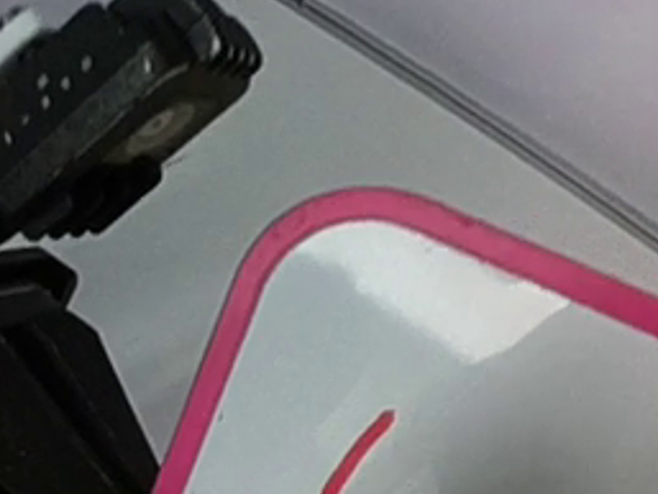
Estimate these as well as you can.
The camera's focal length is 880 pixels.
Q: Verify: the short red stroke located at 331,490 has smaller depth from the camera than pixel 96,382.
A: yes
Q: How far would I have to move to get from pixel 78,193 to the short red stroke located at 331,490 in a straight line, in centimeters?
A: About 7.1 cm apart.
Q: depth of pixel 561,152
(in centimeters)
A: Close to 60.6 cm.
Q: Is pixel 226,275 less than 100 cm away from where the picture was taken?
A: yes
